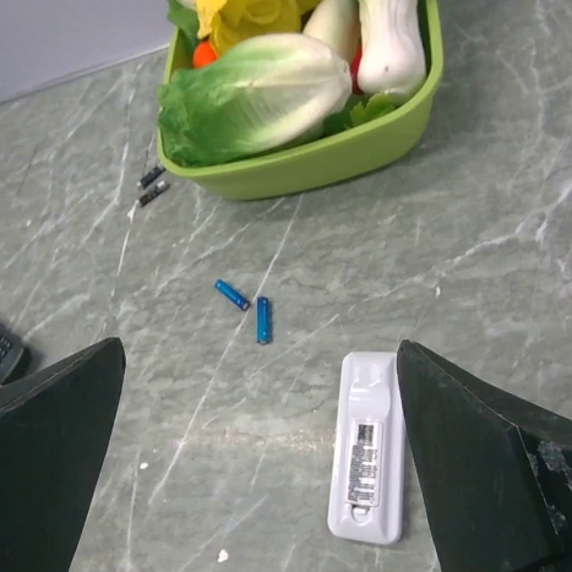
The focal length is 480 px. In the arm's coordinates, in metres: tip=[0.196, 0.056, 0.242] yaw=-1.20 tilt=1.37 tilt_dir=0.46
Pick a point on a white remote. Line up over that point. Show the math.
White remote: at (368, 474)
Going straight down, the gripper lands at: (396, 454)
Error right in the picture ≈ -0.019 m
Error up in the picture ≈ -0.013 m
Picture right, in the arm's axes = (cos(yaw), sin(yaw)) = (cos(-1.20), sin(-1.20)) = (0.362, -0.932)
Picture up, in the arm's axes = (-sin(yaw), cos(yaw)) = (0.932, 0.362)
Move = error right × picture right + error up × picture up = -0.019 × (0.362, -0.932) + (-0.013) × (0.932, 0.362) = (-0.019, 0.013) m
Goal = tip + move = (0.196, 0.056) + (-0.019, 0.013) = (0.177, 0.069) m
Distance to move = √((-0.019)² + 0.013²) = 0.023 m
Lined up before moving (within 0.02 m)? 0.023 ≥ 0.02, so no
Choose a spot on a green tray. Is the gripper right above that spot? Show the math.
Green tray: at (343, 156)
Going straight down, the gripper lands at: (396, 454)
Error right in the picture ≈ -0.012 m
Error up in the picture ≈ 0.243 m
Picture right, in the arm's axes = (cos(yaw), sin(yaw)) = (cos(-1.20), sin(-1.20)) = (0.362, -0.932)
Picture up, in the arm's axes = (-sin(yaw), cos(yaw)) = (0.932, 0.362)
Move = error right × picture right + error up × picture up = -0.012 × (0.362, -0.932) + 0.243 × (0.932, 0.362) = (0.222, 0.099) m
Goal = tip + move = (0.196, 0.056) + (0.222, 0.099) = (0.418, 0.155) m
Distance to move = √(0.222² + 0.099²) = 0.243 m
Lined up (within 0.02 m)? 0.243 ≥ 0.02, so no
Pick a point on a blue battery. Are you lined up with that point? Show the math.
Blue battery: at (223, 287)
Going straight down, the gripper lands at: (396, 454)
Error right in the picture ≈ -0.148 m
Error up in the picture ≈ 0.164 m
Picture right, in the arm's axes = (cos(yaw), sin(yaw)) = (cos(-1.20), sin(-1.20)) = (0.362, -0.932)
Picture up, in the arm's axes = (-sin(yaw), cos(yaw)) = (0.932, 0.362)
Move = error right × picture right + error up × picture up = -0.148 × (0.362, -0.932) + 0.164 × (0.932, 0.362) = (0.099, 0.197) m
Goal = tip + move = (0.196, 0.056) + (0.099, 0.197) = (0.295, 0.253) m
Distance to move = √(0.099² + 0.197²) = 0.220 m
Lined up (within 0.02 m)? 0.220 ≥ 0.02, so no
